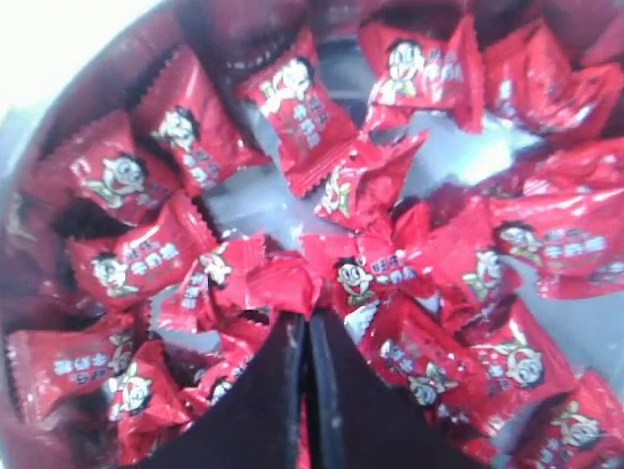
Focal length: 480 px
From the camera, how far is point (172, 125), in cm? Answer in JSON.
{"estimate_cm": 13}
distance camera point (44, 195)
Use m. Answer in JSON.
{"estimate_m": 0.13}
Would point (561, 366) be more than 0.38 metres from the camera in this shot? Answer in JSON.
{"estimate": false}
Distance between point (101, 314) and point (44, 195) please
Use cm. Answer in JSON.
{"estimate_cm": 4}
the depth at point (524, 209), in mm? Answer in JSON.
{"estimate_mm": 134}
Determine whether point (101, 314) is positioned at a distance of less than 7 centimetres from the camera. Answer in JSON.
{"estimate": false}
